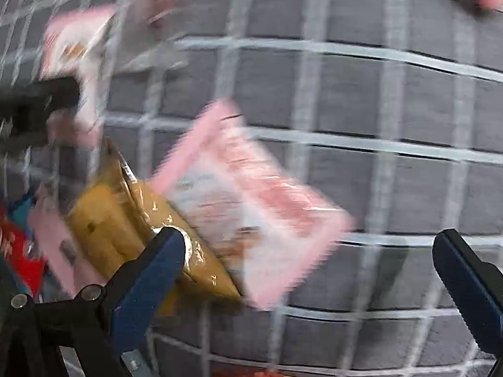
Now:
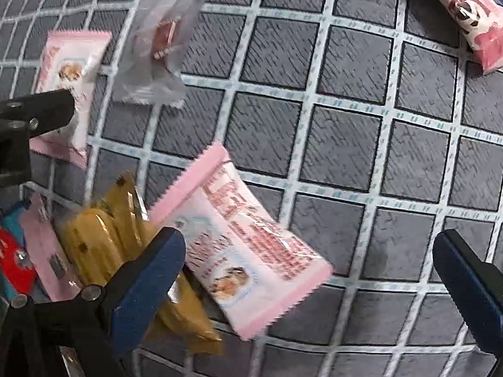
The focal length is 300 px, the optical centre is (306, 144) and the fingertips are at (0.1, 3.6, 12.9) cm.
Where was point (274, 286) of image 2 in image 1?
[289, 245]
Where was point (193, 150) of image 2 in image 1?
[195, 109]
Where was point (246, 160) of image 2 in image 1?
[250, 115]
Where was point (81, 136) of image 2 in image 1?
[85, 114]
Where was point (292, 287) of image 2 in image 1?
[309, 246]
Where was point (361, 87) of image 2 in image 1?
[362, 31]
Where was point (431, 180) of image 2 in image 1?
[444, 122]
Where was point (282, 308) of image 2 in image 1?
[299, 271]
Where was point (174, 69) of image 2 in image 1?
[170, 33]
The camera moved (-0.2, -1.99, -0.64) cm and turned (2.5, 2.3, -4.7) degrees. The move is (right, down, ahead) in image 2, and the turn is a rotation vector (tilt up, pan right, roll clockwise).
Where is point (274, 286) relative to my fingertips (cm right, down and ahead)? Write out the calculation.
In image 1: (289, 245)
Lens distortion: too large to triangulate
Depth: about 14.8 cm
Right of the camera: about -1.7 cm
Down from the camera: about 7.6 cm
From the fingertips = (right, down, depth) - fingertips = (-1.7, 7.6, 14.8) - (0.1, 3.6, 12.9) = (-1.8, 4.0, 1.9) cm
Between the fingers? no
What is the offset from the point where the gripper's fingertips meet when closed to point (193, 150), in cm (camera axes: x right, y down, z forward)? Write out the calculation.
In image 1: (195, 109)
Lens distortion: small
Corrected for the turn = (195, 109) rotated by (-2.5, -2.3, 4.7) degrees = (184, 112)
Shift in y = 112 - 150 = -38 px
Pixels from centre = 112 - 144 = -32 px
Depth = (focal length * move down - pixels from centre * move ahead) / shift = (300 * (-1.99) - (-32) * (-0.64)) / (-38) = (-597 - 20.48) / (-38) = -617.48 / (-38) = 16.2 cm
Right of the camera: about -6.4 cm
Down from the camera: about 0.3 cm
From the fingertips = (right, down, depth) - fingertips = (-6.4, 0.3, 16.2) - (0.1, 3.6, 12.9) = (-6.5, -3.3, 3.3) cm
Between the fingers? no
